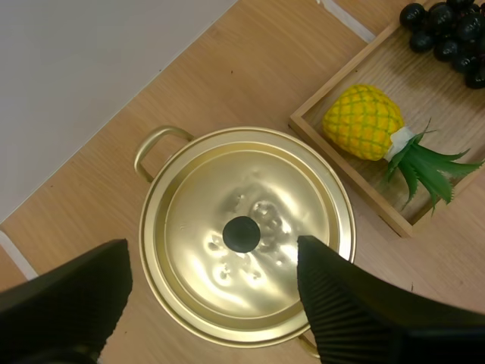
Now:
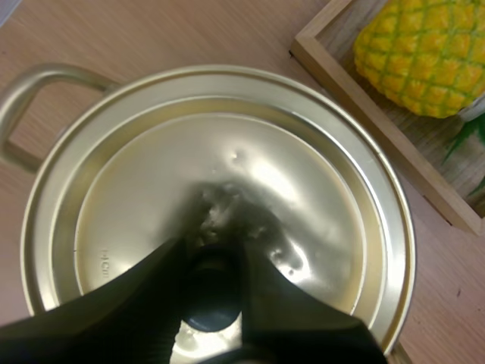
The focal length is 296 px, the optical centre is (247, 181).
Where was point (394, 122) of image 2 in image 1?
[353, 166]
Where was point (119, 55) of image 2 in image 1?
[185, 126]
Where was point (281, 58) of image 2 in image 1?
[283, 128]
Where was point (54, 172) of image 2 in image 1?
[158, 179]
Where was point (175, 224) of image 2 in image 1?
[219, 210]
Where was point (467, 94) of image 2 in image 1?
[382, 145]
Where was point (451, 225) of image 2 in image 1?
[400, 237]
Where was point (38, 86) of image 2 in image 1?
[160, 136]
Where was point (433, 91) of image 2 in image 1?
[363, 143]
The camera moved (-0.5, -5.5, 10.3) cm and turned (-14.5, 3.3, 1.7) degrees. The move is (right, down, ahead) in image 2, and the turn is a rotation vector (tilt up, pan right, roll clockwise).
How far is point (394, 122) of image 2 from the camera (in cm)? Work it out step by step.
In image 1: (353, 166)
Lens distortion: small
Without the rotation = (353, 166) rotated by (14.5, -3.3, -1.7) degrees = (337, 86)
Parallax in x = 337 - 394 = -57 px
Pixels from centre = 337 - 247 = 90 px
Depth = (focal length · move right - pixels from centre · move ahead) / parallax = (296 · (-0.5) - 90 · 10.3) / (-57) = (-148 - 927) / (-57) = -1075 / (-57) = 18.9 cm
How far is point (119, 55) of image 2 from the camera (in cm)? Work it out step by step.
In image 1: (185, 126)
Lens distortion: small
Without the rotation = (185, 126) rotated by (14.5, -3.3, -1.7) degrees = (158, 44)
Parallax in x = 158 - 119 = 39 px
Pixels from centre = 158 - 247 = -89 px
Depth = (focal length · move right - pixels from centre · move ahead) / parallax = (296 · (-0.5) - (-89) · 10.3) / 39 = (-148 - (-916.7)) / 39 = 768.7 / 39 = 19.7 cm
